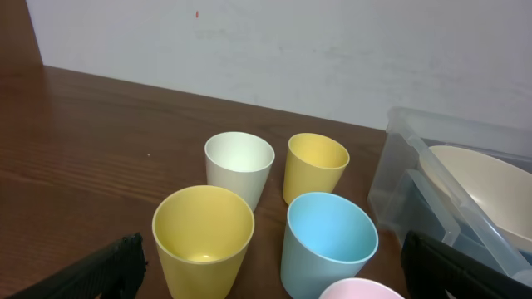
(1) If the robot's leftward approach in the camera view was meant to end in line with the blue cup near (331, 237), which error did it make, overshot or stopped short?
Solution: overshot
(2) Which way, right or left, would I slide the gripper in a photo edit to move it away from the yellow cup near (318, 156)?
Solution: left
(3) Sideways bump of the yellow cup near (318, 156) with the gripper: leading edge is left or right, camera view?
Solution: right
(4) If this image were spun half a turn, would the gripper appear right of the blue cup near (331, 237)?
Solution: yes
